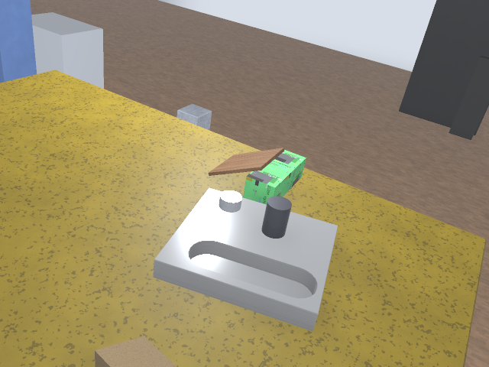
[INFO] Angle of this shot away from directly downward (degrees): 59°
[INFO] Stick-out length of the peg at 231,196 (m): 0.015 m
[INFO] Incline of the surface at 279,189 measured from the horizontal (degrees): 89°
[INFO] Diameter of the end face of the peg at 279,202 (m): 0.031 m
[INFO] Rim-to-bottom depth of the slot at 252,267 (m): 0.022 m
